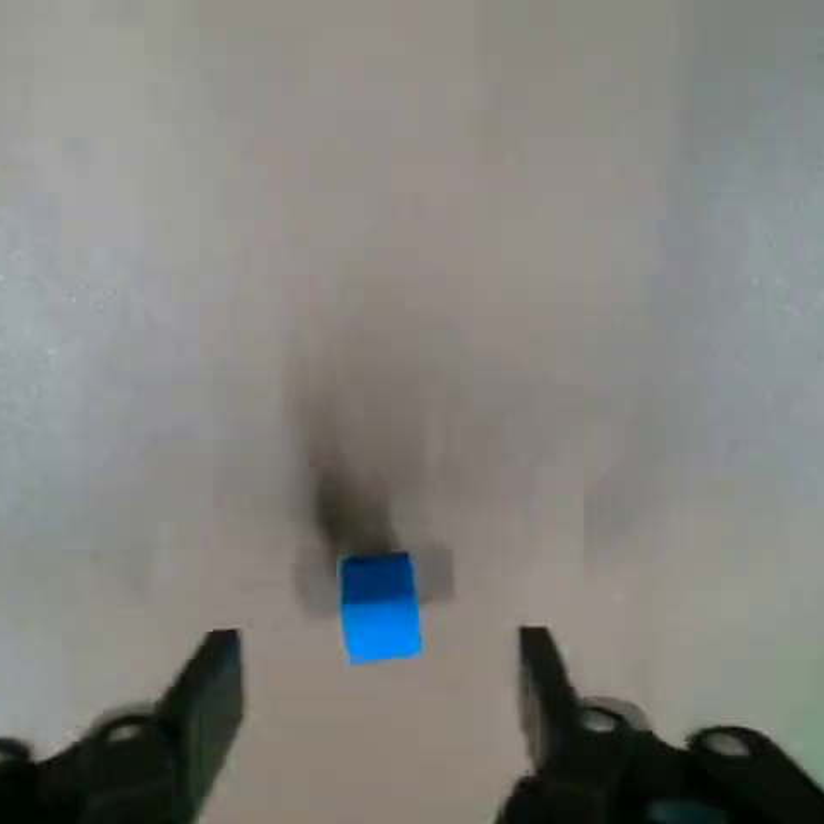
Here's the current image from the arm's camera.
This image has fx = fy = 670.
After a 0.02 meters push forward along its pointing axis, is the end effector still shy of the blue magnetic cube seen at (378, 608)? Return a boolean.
False

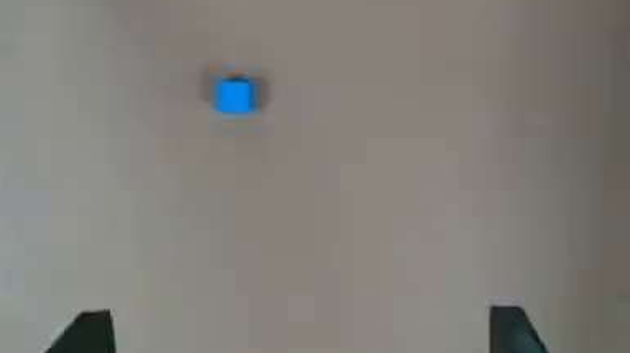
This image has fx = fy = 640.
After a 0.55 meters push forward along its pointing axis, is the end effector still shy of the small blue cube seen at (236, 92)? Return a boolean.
False

